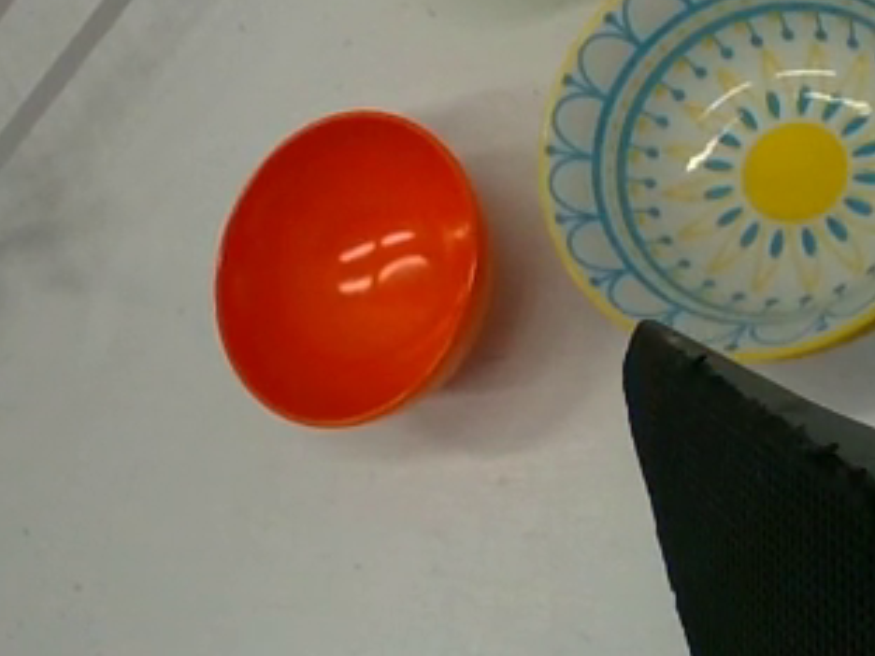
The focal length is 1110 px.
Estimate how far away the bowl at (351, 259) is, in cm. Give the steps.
Actual size: about 11.1 cm
Edge pixels: (351, 113), (351, 424)
Size in pixels = 424 - 113 = 311 px
Distance = focal length * actual size / size in pixels = 1110 * 11.1 / 311 = 39.6 cm
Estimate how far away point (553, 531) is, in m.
0.371
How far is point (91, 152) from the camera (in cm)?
57.4
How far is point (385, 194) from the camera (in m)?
0.412
